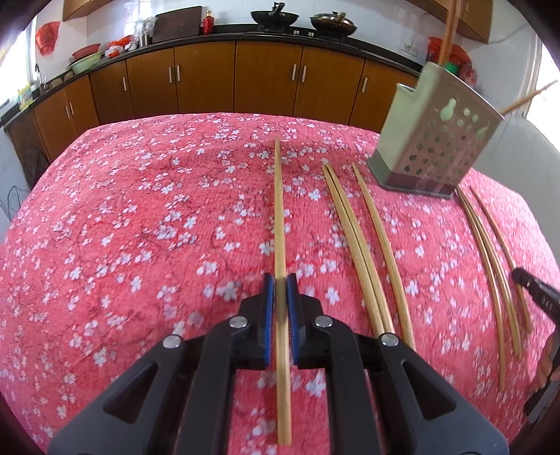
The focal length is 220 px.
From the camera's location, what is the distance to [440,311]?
4.77 inches

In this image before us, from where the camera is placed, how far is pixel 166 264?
12.5 cm

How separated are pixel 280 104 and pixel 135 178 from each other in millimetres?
1243

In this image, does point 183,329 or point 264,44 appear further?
point 264,44

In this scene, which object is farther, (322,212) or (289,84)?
(289,84)

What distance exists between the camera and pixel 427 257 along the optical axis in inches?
5.98

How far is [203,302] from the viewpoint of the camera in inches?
4.49

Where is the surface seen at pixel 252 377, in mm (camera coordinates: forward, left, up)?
(92, 14, -78)

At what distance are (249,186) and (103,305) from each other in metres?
0.147

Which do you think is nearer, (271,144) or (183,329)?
(183,329)

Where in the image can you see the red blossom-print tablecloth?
[139,227]

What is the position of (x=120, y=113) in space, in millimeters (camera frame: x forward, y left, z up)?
(1087, 1164, 840)

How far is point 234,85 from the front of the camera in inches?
41.81

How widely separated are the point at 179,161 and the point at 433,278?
25.6 cm

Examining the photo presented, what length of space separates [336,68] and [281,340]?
135.5 centimetres

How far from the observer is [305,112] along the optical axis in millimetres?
1219

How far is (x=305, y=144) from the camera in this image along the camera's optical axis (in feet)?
0.760

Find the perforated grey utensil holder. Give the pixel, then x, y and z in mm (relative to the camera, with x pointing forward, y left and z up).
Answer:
(433, 140), at (154, -149, 85)

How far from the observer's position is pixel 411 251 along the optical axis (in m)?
0.155
